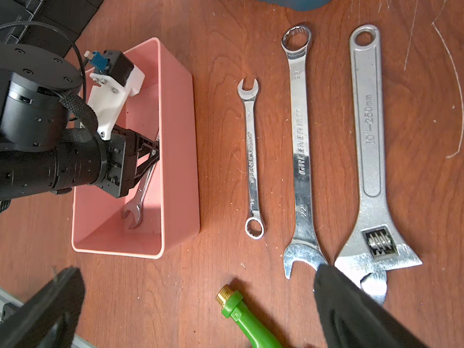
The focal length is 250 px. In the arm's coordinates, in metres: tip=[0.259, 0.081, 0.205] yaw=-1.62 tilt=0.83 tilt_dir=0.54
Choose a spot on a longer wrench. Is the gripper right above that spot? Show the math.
Longer wrench: at (303, 248)
Where the gripper would land: (302, 228)
Offset right in the image ≈ -0.001 m
Offset up in the image ≈ -0.018 m
Image right, in the arm's axes = (cos(yaw), sin(yaw)) = (cos(-1.62), sin(-1.62)) = (-0.049, -0.999)
Image up, in the arm's axes = (-sin(yaw), cos(yaw)) = (0.999, -0.049)
Move = offset right · image right + offset up · image up = -0.001 · (-0.049, -0.999) + (-0.018) · (0.999, -0.049) = (-0.018, 0.002) m
Target = tip + move = (0.259, 0.081) + (-0.018, 0.002) = (0.241, 0.083) m
Length of the move = √((-0.018)² + 0.002²) = 0.018 m
Lined up (within 0.02 m)? 0.018 < 0.02, so yes
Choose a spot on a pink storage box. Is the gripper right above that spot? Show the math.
Pink storage box: at (161, 107)
Where the gripper would land: (302, 228)
Offset right in the image ≈ -0.127 m
Offset up in the image ≈ 0.117 m
Image right, in the arm's axes = (cos(yaw), sin(yaw)) = (cos(-1.62), sin(-1.62)) = (-0.049, -0.999)
Image up, in the arm's axes = (-sin(yaw), cos(yaw)) = (0.999, -0.049)
Move = offset right · image right + offset up · image up = -0.127 · (-0.049, -0.999) + 0.117 · (0.999, -0.049) = (0.123, 0.121) m
Target = tip + move = (0.259, 0.081) + (0.123, 0.121) = (0.382, 0.202) m
Length of the move = √(0.123² + 0.121²) = 0.173 m
Lined up (within 0.02 m)? 0.173 ≥ 0.02, so no
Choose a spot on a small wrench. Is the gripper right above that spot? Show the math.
Small wrench: at (248, 94)
Where the gripper would land: (302, 228)
Offset right in the image ≈ -0.055 m
Offset up in the image ≈ 0.143 m
Image right, in the arm's axes = (cos(yaw), sin(yaw)) = (cos(-1.62), sin(-1.62)) = (-0.049, -0.999)
Image up, in the arm's axes = (-sin(yaw), cos(yaw)) = (0.999, -0.049)
Move = offset right · image right + offset up · image up = -0.055 · (-0.049, -0.999) + 0.143 · (0.999, -0.049) = (0.146, 0.048) m
Target = tip + move = (0.259, 0.081) + (0.146, 0.048) = (0.405, 0.129) m
Length of the move = √(0.146² + 0.048²) = 0.154 m
Lined up (within 0.02 m)? 0.154 ≥ 0.02, so no
